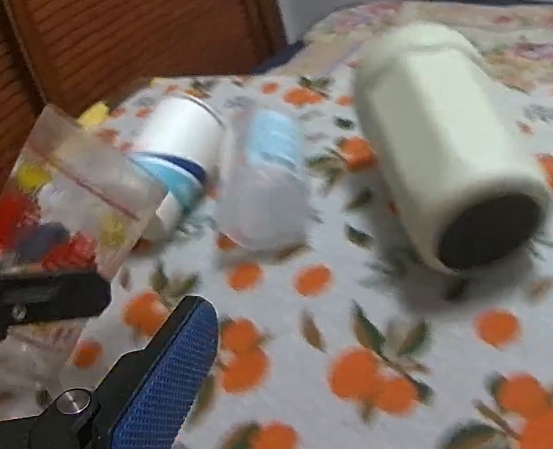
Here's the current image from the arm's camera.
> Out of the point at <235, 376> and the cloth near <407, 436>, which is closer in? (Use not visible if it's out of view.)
The cloth near <407, 436>.
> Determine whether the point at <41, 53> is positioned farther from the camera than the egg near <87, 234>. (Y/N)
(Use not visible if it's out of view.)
not visible
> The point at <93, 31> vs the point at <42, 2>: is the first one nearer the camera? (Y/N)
N.
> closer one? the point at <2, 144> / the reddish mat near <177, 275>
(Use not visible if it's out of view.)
not visible
